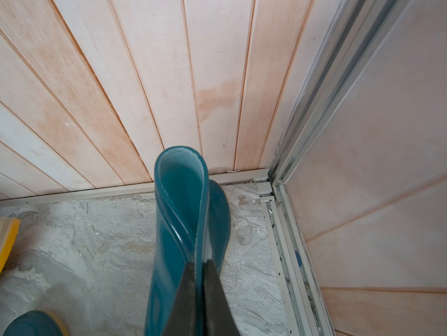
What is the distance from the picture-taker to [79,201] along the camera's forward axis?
0.367 meters

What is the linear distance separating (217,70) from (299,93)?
112 mm

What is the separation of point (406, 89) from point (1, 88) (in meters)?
0.441

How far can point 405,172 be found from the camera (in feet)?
0.637

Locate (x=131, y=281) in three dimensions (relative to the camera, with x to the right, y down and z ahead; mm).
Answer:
(-159, 181, 305)

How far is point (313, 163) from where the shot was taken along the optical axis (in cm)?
32.3

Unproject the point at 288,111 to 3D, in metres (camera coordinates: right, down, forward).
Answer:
(0.089, -0.076, 0.281)

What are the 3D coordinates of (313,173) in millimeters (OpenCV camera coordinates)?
(144, 7, 326)

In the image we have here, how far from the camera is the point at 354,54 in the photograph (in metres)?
0.197

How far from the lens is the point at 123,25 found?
0.172 m

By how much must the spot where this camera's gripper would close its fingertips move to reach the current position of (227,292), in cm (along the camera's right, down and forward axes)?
(1.6, 13.6, 21.2)

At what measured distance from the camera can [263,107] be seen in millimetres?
271

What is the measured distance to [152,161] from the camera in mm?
342

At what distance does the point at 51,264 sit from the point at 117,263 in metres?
0.126

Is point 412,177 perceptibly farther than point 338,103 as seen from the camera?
No

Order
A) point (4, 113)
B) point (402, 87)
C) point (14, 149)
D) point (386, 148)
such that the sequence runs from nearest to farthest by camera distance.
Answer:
1. point (402, 87)
2. point (386, 148)
3. point (4, 113)
4. point (14, 149)

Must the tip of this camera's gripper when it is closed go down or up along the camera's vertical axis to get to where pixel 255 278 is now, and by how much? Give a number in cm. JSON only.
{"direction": "down", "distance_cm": 11.8}

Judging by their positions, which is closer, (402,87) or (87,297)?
(402,87)

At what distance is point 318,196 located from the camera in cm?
32.8

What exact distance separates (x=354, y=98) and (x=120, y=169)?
0.382 metres

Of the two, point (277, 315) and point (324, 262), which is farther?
point (324, 262)

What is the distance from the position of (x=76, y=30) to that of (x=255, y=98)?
212 mm

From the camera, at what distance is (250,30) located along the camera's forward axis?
190mm

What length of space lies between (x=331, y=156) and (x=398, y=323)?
180 mm

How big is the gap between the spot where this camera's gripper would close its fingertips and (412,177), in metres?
0.205

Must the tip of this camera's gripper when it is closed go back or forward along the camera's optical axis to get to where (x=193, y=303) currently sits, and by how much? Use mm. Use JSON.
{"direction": "back", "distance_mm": 34}

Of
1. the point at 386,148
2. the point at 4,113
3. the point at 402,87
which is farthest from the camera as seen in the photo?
the point at 4,113
